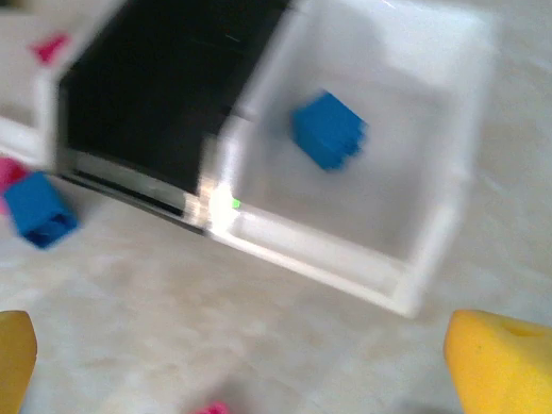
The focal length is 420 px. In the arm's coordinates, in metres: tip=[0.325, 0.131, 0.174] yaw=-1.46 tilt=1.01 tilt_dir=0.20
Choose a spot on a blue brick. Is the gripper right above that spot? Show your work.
Blue brick: at (40, 216)
Where the gripper would land: (278, 389)
Offset right in the picture ≈ -0.146 m
Offset up in the picture ≈ 0.099 m
Picture right, in the arm's axes = (cos(yaw), sin(yaw)) = (cos(-1.46), sin(-1.46)) = (0.111, -0.994)
Picture up, in the arm's axes = (-sin(yaw), cos(yaw)) = (0.994, 0.111)
Move = offset right × picture right + offset up × picture up = -0.146 × (0.111, -0.994) + 0.099 × (0.994, 0.111) = (0.082, 0.156) m
Target = tip + move = (0.325, 0.131) + (0.082, 0.156) = (0.407, 0.287) m
Distance to move = √(0.082² + 0.156²) = 0.176 m
Lined up (within 0.02 m)? 0.176 ≥ 0.02, so no
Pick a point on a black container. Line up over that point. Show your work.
Black container: at (154, 88)
Where the gripper would land: (278, 389)
Offset right in the picture ≈ -0.091 m
Offset up in the picture ≈ 0.224 m
Picture right, in the arm's axes = (cos(yaw), sin(yaw)) = (cos(-1.46), sin(-1.46)) = (0.111, -0.994)
Picture up, in the arm's axes = (-sin(yaw), cos(yaw)) = (0.994, 0.111)
Move = offset right × picture right + offset up × picture up = -0.091 × (0.111, -0.994) + 0.224 × (0.994, 0.111) = (0.213, 0.115) m
Target = tip + move = (0.325, 0.131) + (0.213, 0.115) = (0.538, 0.246) m
Distance to move = √(0.213² + 0.115²) = 0.242 m
Lined up before the move (within 0.02 m)? 0.242 ≥ 0.02, so no
